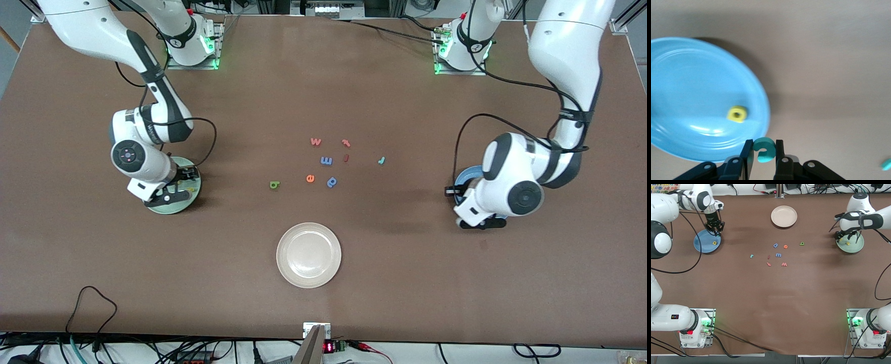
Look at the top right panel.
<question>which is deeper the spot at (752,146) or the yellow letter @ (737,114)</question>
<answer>The yellow letter @ (737,114).</answer>
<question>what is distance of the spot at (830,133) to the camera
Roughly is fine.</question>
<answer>~25 cm.</answer>
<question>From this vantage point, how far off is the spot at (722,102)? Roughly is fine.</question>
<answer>~23 cm.</answer>
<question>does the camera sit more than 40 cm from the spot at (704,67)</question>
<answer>No.</answer>
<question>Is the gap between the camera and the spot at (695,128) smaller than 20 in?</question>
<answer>Yes.</answer>
